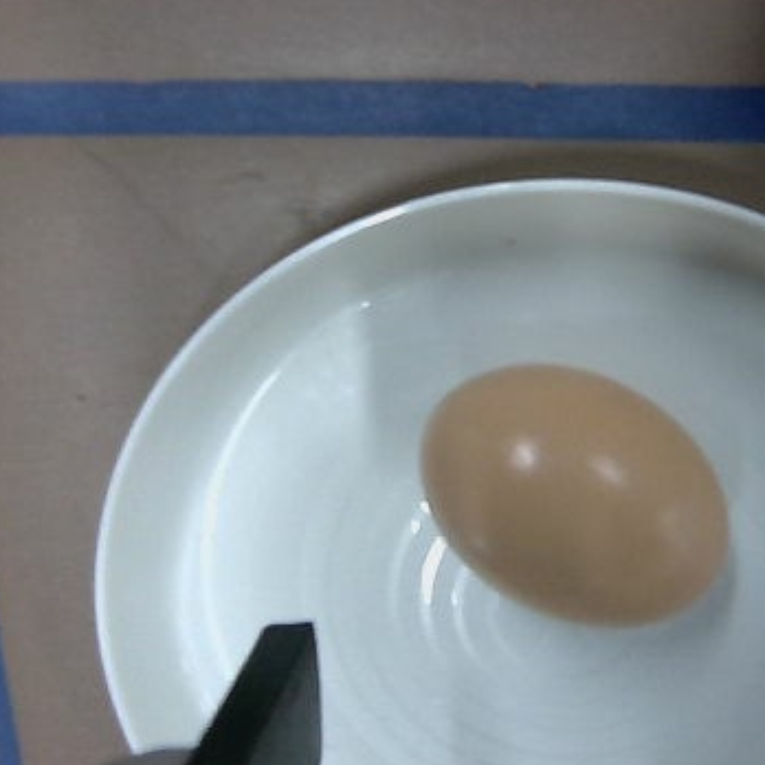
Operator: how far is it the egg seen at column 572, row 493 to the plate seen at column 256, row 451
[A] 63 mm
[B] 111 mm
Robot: A
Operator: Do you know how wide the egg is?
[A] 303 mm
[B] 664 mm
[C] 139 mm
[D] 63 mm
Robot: D
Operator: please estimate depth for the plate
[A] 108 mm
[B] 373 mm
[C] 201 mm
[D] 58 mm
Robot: C
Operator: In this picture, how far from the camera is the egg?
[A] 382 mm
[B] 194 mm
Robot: B
